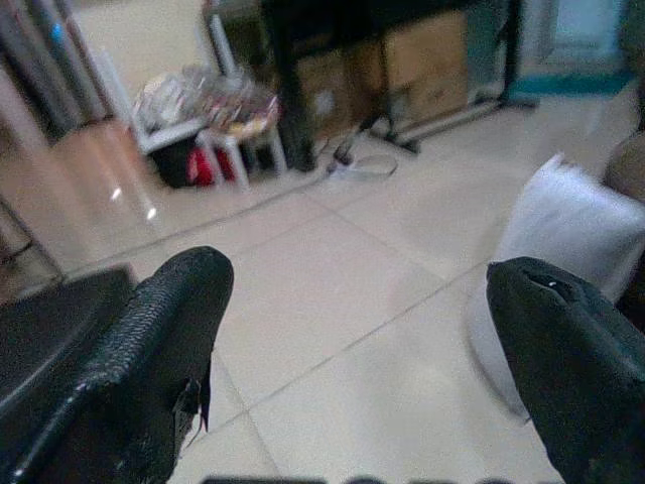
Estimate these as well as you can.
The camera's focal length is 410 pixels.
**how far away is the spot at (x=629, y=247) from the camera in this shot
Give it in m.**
0.547 m

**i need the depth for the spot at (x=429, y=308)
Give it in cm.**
98.0 cm

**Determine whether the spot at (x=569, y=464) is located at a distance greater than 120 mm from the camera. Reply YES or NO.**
NO

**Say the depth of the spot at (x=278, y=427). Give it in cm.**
81.3 cm

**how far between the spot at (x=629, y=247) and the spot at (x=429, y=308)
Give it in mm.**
486 mm

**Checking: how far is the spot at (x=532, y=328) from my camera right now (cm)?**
8.0 cm

